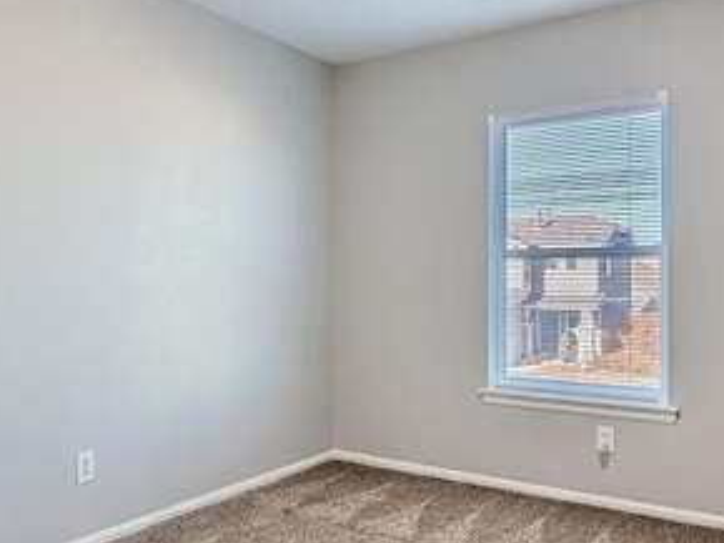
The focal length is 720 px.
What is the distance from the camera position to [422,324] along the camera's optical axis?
4.11 metres

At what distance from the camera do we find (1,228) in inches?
101

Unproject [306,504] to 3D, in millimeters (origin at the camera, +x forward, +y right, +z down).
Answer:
(3511, -286, 1151)

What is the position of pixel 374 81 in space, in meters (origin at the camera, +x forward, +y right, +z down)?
(4.29, 0.05, -1.13)

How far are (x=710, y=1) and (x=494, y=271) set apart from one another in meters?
1.57

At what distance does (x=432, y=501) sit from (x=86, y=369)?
1.81 meters

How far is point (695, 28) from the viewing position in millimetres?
3388

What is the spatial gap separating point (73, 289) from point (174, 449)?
939 mm

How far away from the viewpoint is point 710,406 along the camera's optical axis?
3.35 m

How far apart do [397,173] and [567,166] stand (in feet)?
3.12

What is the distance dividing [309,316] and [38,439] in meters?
1.84

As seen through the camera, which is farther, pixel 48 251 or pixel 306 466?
pixel 306 466

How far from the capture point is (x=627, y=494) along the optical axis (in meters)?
3.51

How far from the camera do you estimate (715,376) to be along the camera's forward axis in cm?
334

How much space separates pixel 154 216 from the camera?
3195mm

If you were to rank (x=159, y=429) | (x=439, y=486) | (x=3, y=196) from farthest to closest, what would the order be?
(x=439, y=486) > (x=159, y=429) > (x=3, y=196)

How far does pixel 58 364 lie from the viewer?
276 cm

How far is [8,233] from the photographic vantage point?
2.58 meters

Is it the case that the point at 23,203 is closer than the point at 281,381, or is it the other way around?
the point at 23,203

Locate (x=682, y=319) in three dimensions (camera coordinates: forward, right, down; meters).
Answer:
(3.41, 1.44, 0.22)

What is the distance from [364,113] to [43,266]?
2.24 metres

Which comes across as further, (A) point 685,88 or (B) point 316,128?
(B) point 316,128

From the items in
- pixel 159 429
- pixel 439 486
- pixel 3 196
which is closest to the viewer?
pixel 3 196
